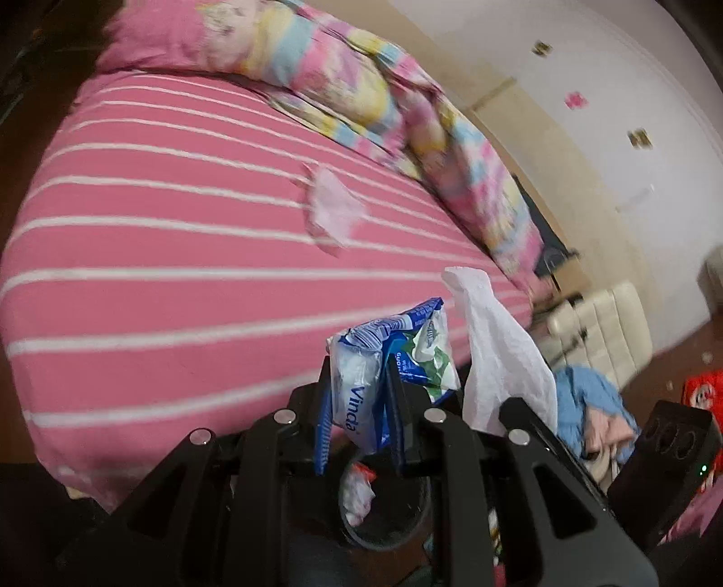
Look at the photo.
* **point x=246, y=250 camera range:** 31.3 cm.
* **point x=366, y=308 farther than point x=167, y=380 by:** 20.4 cm.
* **distance camera to point x=166, y=211:** 25.6 cm.
